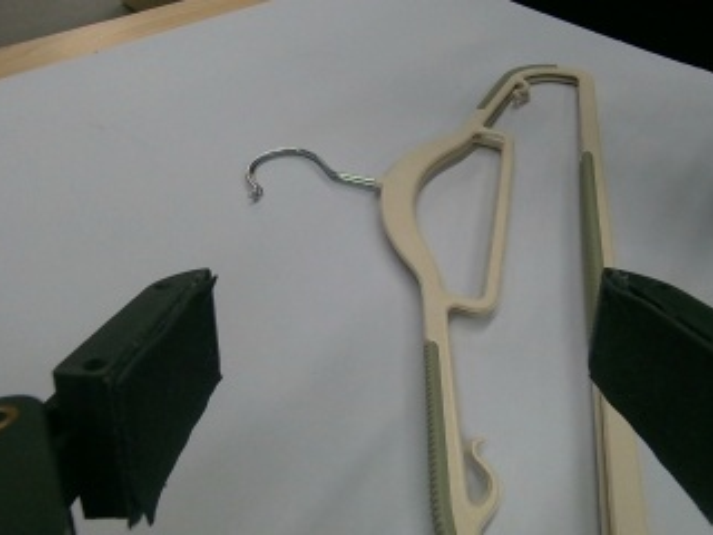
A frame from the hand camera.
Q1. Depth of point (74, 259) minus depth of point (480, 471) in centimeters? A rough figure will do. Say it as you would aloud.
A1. Five centimetres

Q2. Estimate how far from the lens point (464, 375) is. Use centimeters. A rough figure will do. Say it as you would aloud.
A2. Twenty-one centimetres

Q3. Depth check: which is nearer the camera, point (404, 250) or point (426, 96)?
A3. Point (404, 250)

